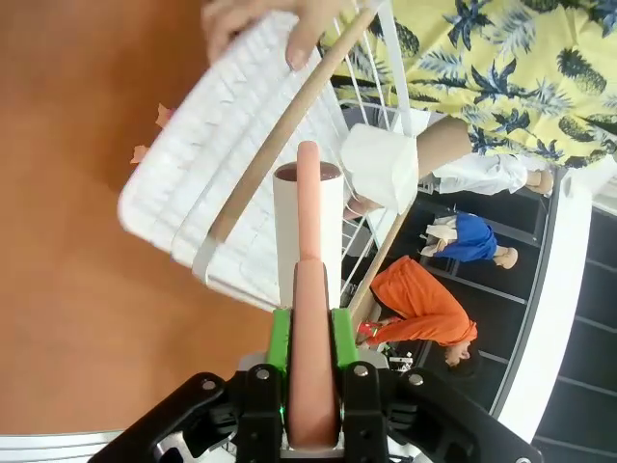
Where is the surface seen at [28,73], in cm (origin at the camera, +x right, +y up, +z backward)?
(-24.2, 14.3, -20.9)

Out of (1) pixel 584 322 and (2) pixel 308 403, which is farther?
(1) pixel 584 322

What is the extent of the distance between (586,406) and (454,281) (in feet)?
9.157

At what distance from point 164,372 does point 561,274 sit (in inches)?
197.40

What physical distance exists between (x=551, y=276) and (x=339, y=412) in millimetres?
5073

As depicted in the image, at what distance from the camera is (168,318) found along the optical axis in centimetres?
48.7

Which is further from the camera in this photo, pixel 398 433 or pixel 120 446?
pixel 398 433

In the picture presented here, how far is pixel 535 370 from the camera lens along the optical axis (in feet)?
12.083

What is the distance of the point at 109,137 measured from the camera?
12.49 inches

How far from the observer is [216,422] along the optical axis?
3.80 inches

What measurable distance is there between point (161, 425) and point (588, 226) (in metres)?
5.537

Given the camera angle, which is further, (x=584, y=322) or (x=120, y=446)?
(x=584, y=322)

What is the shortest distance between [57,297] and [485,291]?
15.930 ft

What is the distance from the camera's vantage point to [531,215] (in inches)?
168.44

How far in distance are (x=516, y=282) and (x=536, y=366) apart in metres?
1.198

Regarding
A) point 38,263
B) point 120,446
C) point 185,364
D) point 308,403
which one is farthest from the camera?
point 185,364

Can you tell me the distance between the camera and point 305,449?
0.094 metres

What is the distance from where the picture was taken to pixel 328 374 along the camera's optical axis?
11.2 cm

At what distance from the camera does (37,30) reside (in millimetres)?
198

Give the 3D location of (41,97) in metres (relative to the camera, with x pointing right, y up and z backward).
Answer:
(-0.239, 0.126, -0.232)

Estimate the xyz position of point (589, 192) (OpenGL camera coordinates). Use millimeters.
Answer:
(4168, 666, -3915)

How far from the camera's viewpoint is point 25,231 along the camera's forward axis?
25.6 cm

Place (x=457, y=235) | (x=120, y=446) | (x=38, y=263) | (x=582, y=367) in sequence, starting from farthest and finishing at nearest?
(x=582, y=367) > (x=457, y=235) > (x=38, y=263) > (x=120, y=446)
